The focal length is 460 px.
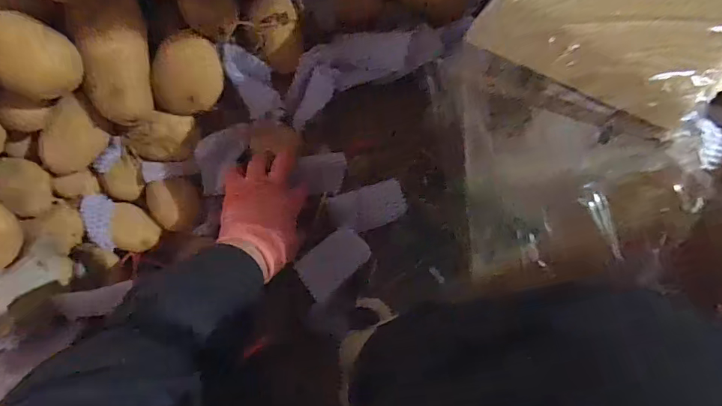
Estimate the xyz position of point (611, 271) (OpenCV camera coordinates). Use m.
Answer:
(0.153, 0.043, 0.304)

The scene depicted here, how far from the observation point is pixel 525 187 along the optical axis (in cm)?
32.7

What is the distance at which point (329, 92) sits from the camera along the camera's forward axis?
54.1cm

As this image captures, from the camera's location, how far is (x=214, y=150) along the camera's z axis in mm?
547

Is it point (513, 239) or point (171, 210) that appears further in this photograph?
point (171, 210)

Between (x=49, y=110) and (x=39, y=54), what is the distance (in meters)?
0.076

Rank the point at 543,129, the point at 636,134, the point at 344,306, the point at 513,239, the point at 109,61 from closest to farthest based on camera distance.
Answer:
the point at 636,134
the point at 543,129
the point at 513,239
the point at 109,61
the point at 344,306

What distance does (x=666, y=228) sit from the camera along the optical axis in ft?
0.942

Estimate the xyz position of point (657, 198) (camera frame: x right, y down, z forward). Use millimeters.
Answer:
(166, -2, 282)

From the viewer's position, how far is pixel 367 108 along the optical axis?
60.3 cm

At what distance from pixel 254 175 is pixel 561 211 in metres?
0.313

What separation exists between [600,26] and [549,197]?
10.7 cm

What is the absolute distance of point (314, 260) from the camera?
54.3 cm

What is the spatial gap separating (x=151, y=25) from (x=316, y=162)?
0.242 m

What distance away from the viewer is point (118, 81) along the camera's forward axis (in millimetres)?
460

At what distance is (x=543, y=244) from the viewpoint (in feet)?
1.078

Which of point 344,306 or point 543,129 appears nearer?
point 543,129

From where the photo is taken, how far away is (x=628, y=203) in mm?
287

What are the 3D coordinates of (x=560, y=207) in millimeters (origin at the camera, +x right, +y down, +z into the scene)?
(125, 4, 311)

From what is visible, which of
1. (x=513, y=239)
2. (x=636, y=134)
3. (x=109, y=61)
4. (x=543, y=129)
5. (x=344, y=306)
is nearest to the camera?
(x=636, y=134)

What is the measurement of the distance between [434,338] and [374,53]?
0.330 metres

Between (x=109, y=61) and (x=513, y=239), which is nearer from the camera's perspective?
(x=513, y=239)

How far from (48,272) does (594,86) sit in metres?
0.561
